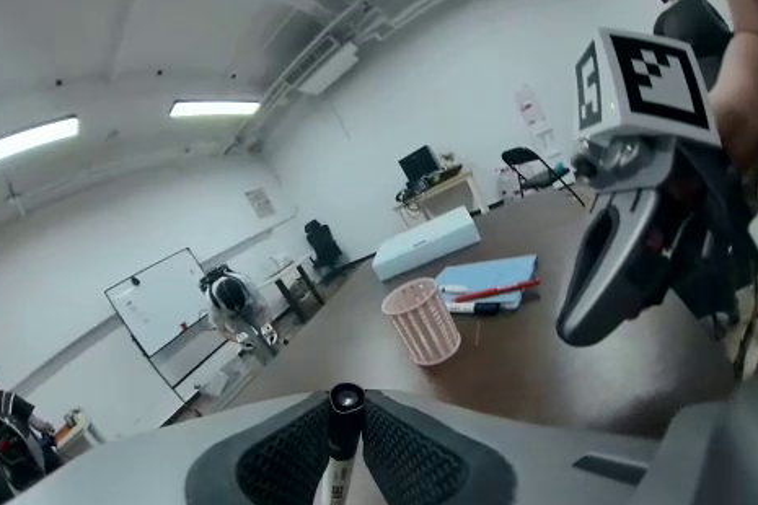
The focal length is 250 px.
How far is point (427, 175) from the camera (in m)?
2.737
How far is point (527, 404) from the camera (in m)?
0.194
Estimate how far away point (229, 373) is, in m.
2.739
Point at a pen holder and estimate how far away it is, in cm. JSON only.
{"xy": [416, 308], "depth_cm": 30.4}
